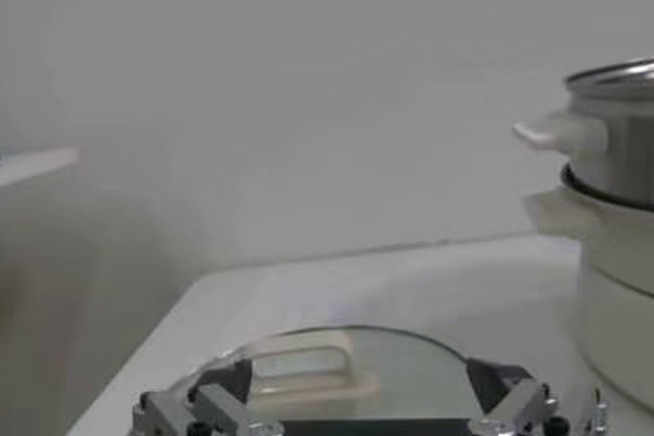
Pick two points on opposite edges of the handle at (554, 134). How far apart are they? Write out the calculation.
Real span ≈ 5.8 cm
Edges: (513, 134), (607, 134)
Apparent span = 607 − 513 = 94 px
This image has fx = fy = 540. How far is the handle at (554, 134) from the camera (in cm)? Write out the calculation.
Distance = focal length × real span / apparent span = 540 × 5.8 / 94 = 33.3 cm
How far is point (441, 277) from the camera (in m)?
0.637
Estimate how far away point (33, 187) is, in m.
0.779
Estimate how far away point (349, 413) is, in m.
0.393
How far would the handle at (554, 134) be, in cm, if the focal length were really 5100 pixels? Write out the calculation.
Distance = focal length × real span / apparent span = 5100 × 5.8 / 94 = 314.7 cm
